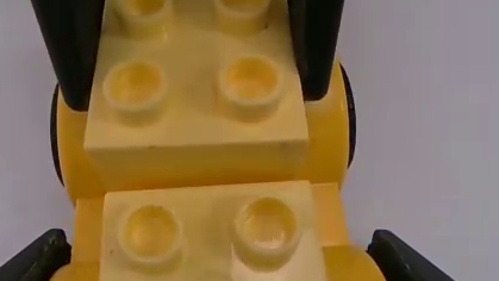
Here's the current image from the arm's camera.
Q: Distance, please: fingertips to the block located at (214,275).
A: ~1.1 in
